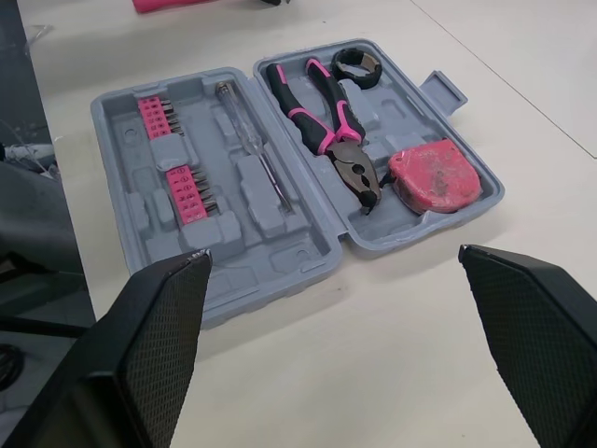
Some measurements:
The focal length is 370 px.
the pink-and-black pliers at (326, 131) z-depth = 27.3 cm
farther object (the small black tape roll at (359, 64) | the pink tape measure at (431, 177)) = the small black tape roll
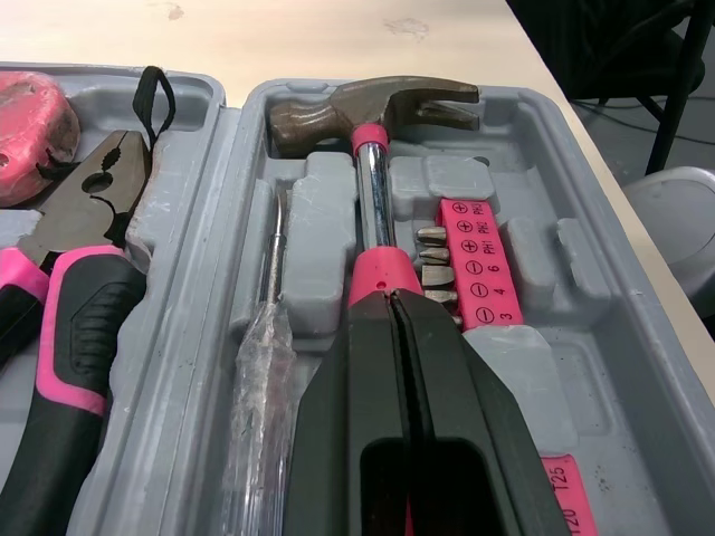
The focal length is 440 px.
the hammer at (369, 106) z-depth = 15.7 cm
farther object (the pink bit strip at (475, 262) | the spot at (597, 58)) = the spot at (597, 58)
